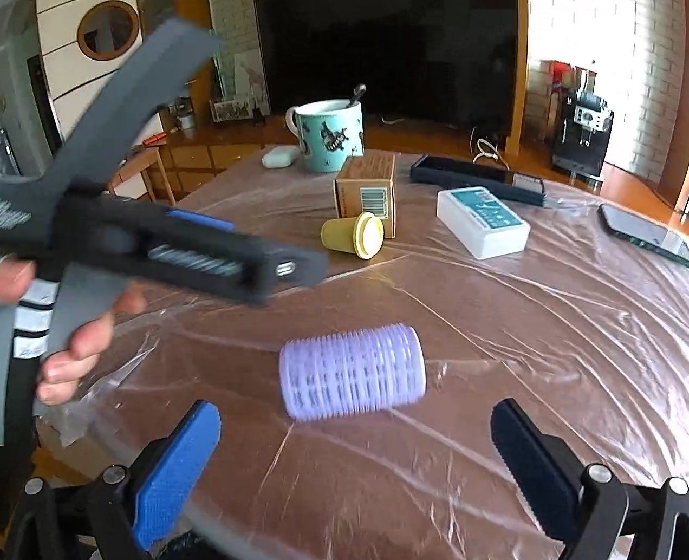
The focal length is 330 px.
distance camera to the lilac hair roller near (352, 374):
0.15 meters
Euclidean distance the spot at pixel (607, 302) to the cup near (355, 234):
0.21 meters
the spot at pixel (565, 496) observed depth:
0.06 meters
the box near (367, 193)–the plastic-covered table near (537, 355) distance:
0.17 meters
